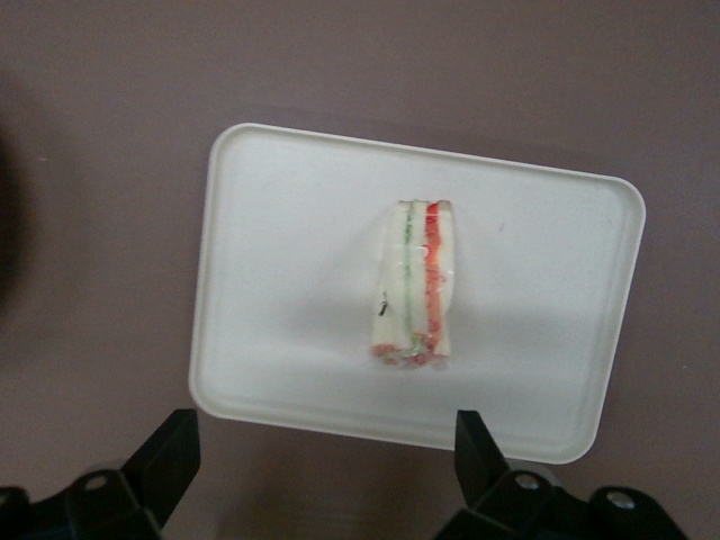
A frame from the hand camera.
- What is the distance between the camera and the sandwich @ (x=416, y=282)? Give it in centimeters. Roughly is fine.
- 39 cm
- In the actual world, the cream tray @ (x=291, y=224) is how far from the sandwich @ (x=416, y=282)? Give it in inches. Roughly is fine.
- 5 in
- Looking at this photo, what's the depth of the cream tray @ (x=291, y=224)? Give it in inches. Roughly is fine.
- 15 in
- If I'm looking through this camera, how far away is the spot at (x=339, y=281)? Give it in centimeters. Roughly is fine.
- 39 cm
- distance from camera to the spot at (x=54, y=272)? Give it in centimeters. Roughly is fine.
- 39 cm
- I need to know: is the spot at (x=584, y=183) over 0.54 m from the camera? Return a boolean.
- false
